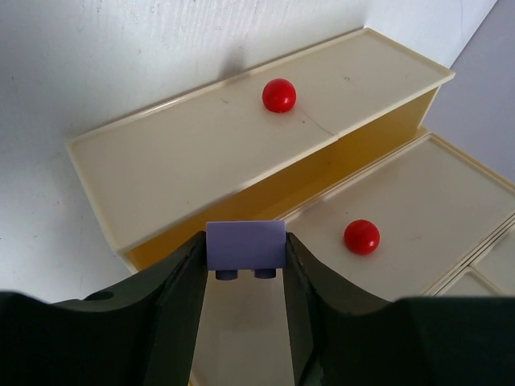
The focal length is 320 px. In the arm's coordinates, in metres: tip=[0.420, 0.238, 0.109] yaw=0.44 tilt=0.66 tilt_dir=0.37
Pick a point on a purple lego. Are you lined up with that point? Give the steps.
Purple lego: pixel (238, 244)
Going straight down, the gripper lands at: (158, 130)
Offset right in the picture ≈ -0.011 m, ignoring height (the point only appears right of the landing spot because of the viewpoint)
Offset up in the picture ≈ 0.017 m, ignoring height (the point only appears below the landing spot because of the viewpoint)
Picture right, in the arm's axes = (cos(yaw), sin(yaw)) = (cos(0.44), sin(0.44)) = (0.905, 0.426)
Picture up, in the arm's axes = (-sin(yaw), cos(yaw)) = (-0.426, 0.905)
Move = offset right × picture right + offset up × picture up = -0.011 × (0.905, 0.426) + 0.017 × (-0.426, 0.905) = (-0.017, 0.011) m
New position = tip + move = (0.420, 0.238) + (-0.017, 0.011) = (0.403, 0.249) m
Length of the move = √((-0.017)² + 0.011²) = 0.02025 m
Lined up (within 0.02 m)? 0.02025 ≥ 0.02, so no
